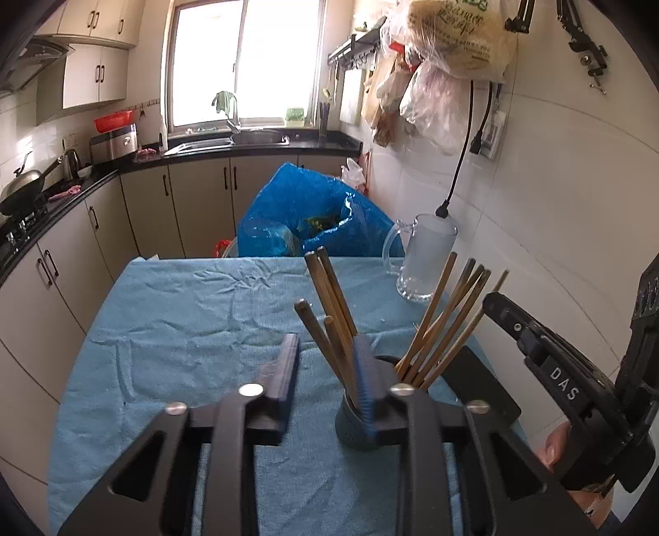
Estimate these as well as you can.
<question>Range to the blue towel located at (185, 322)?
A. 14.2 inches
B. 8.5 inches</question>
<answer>A</answer>
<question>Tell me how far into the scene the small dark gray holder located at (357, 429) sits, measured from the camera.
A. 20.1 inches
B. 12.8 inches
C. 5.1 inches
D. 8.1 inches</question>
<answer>D</answer>
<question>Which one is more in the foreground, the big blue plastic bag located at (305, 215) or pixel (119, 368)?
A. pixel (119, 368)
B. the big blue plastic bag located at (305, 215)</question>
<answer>A</answer>
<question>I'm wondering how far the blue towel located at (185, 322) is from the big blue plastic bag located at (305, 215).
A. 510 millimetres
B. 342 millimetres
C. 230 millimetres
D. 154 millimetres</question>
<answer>A</answer>
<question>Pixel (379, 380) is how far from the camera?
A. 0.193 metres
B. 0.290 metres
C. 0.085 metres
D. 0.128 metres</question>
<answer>C</answer>
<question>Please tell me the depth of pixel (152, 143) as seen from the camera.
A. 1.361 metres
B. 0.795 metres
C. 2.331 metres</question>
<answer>A</answer>
